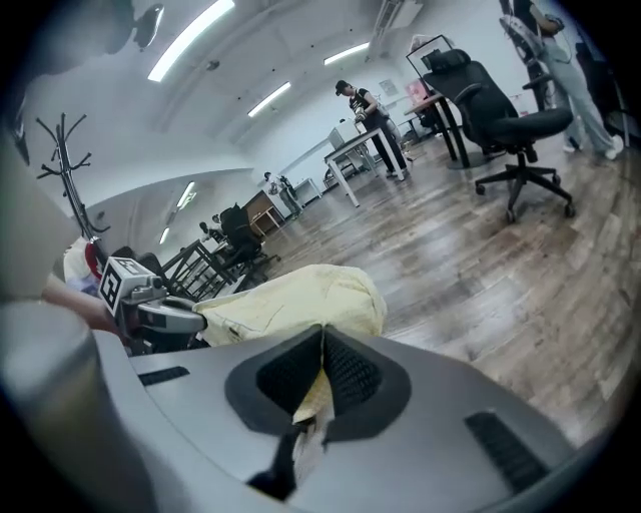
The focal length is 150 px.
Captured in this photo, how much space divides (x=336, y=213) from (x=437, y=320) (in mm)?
1976

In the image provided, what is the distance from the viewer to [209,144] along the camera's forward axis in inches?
109.49

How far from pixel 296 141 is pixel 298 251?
404.0 centimetres

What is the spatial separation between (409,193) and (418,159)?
1.455m

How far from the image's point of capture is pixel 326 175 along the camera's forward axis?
4.350 m

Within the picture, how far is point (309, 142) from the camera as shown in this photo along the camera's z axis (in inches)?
156.79

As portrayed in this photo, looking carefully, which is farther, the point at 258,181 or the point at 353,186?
the point at 258,181

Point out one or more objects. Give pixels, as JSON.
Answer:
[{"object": "cloth", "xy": [299, 300]}]

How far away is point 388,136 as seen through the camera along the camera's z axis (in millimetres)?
1705

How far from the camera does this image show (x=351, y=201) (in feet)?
7.447

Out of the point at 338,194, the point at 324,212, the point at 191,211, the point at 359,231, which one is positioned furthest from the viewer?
the point at 191,211

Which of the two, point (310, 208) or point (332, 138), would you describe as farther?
point (310, 208)

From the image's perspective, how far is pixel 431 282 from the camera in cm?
57.5

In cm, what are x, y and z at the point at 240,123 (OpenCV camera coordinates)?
(-228.5, -368.3, 313.5)

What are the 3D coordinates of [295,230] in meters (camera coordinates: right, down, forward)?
(-0.520, -0.475, 2.916)

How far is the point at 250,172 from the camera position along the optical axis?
4465 mm

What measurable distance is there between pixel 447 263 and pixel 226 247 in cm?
305.9

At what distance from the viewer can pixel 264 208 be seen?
519.2 centimetres
